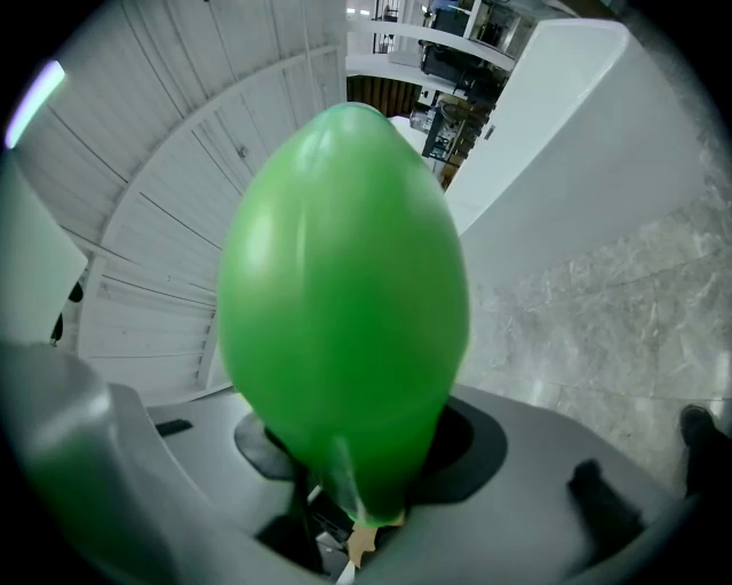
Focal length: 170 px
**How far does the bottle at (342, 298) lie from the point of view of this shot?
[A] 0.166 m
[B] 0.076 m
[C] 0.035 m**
B

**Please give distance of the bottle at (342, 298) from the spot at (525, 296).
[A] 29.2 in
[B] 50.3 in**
B

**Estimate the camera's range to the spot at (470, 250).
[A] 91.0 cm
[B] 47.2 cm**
A

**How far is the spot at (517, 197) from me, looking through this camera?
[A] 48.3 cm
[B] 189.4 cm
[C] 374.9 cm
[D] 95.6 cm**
A

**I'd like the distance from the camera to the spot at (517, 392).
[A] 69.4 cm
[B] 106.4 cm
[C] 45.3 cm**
A

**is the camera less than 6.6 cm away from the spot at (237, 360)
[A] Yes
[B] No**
B

